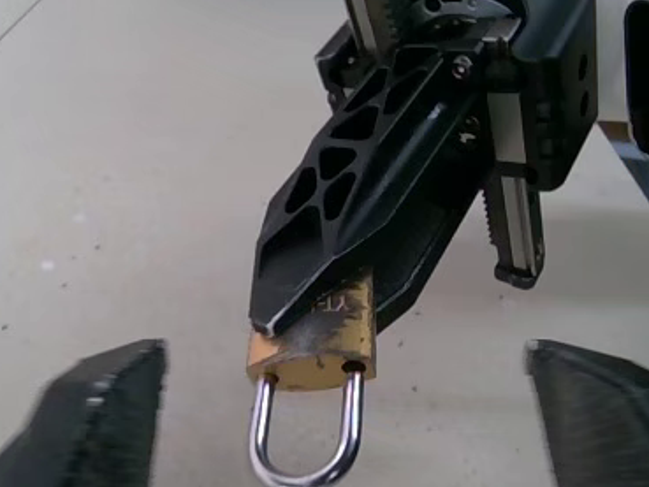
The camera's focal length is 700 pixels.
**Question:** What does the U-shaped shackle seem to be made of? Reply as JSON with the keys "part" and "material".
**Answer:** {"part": "shackle", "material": "metal"}

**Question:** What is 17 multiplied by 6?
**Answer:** 17 multiplied by 6 is 102.

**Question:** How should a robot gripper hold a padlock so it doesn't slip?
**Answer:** Grip the flat faces of the lock's body firmly, keeping the shackle clear of the fingers.

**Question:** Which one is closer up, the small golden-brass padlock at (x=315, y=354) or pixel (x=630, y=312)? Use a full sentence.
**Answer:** Looking at the small golden-brass padlock at (x=315, y=354) and pixel (x=630, y=312), the camera sits closer to the small golden-brass padlock at (x=315, y=354).

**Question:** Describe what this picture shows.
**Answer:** A black robotic gripper holds a worn brass-coloured padlock with its silver shackle pointing down, above a pale, speckled surface.

